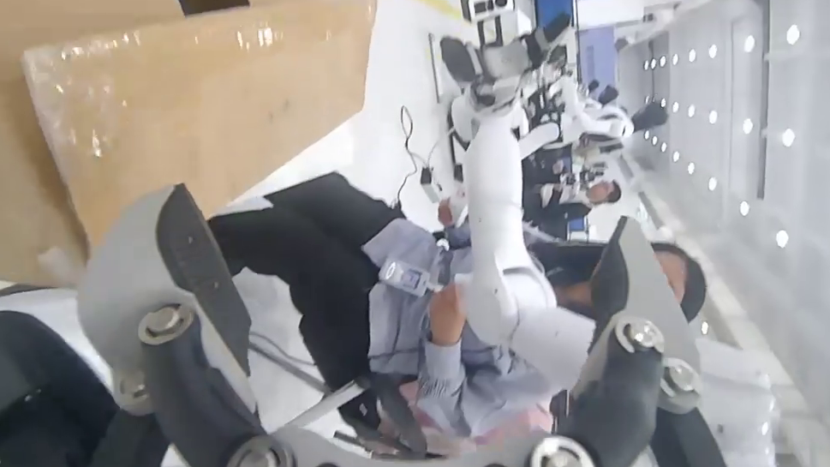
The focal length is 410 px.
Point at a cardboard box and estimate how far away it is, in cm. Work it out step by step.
Location: (206, 102)
Edge pixels: (196, 16), (239, 194)
Size in pixels = √((239 − 196)² + (194 − 16)²) = 183 px
Physical size ≈ 11.7 cm
Distance from the camera = focal length × physical size ÷ size in pixels = 410 × 11.7 ÷ 183 = 26.2 cm
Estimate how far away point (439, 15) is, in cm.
329.8
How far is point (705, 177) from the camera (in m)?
7.051
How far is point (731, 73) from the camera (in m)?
6.574
